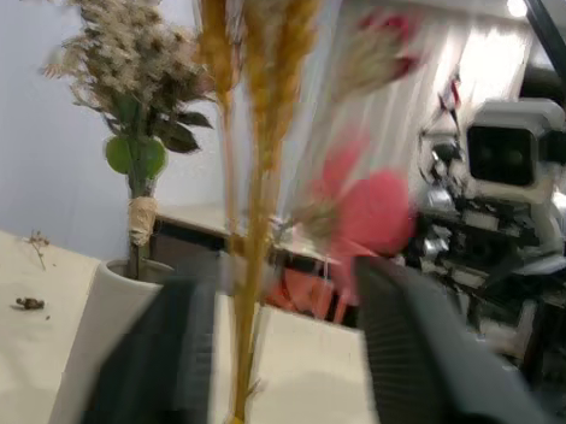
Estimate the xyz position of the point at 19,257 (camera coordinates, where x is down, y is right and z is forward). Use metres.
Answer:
(0.070, -0.408, 0.707)

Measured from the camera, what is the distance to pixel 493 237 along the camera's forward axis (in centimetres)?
29.2

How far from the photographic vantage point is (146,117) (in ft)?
1.014

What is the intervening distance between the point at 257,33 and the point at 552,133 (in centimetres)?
22.2

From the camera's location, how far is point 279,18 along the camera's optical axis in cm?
11.9

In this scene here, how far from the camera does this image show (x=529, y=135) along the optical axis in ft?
0.909

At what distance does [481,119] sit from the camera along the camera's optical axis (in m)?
0.295

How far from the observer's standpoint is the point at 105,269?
0.246 metres

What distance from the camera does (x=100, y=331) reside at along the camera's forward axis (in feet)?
0.797

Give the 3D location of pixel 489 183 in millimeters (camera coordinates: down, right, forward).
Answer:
(-17, 127, 303)

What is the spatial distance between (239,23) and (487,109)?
0.733ft

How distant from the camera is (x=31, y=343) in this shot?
1.448 ft

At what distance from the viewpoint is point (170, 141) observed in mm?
319

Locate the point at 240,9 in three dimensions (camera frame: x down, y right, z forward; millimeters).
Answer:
(-51, -11, 122)

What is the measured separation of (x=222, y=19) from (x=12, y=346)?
42.6cm

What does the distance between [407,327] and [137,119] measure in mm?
271
